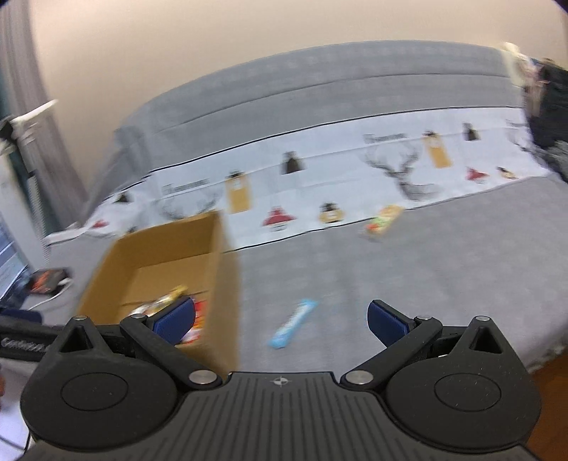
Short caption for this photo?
Gripper above a bed with a box and packets
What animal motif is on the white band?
Reindeer or stag heads with antlers
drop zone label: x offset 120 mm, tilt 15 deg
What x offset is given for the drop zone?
120 mm
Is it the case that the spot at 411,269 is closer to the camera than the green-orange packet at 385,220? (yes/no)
Yes.
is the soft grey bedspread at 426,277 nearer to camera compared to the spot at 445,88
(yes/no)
Yes.
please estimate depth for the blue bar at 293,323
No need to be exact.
The range from the camera to the blue bar at 293,323 is 44cm.
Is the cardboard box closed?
No, it's open
